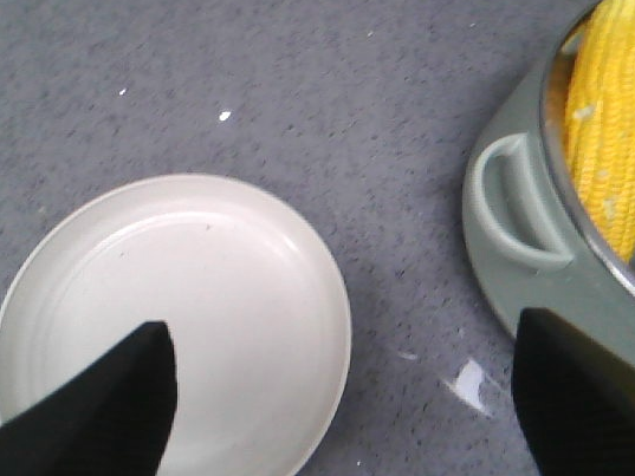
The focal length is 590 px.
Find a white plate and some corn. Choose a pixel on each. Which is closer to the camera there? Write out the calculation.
White plate: at (203, 254), depth ≈ 37.5 cm
Corn: at (610, 112), depth ≈ 29.5 cm
Compare the depths: 29.5 < 37.5
Closer: corn
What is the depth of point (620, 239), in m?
0.314
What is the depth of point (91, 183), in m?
0.394
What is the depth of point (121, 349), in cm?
10.4
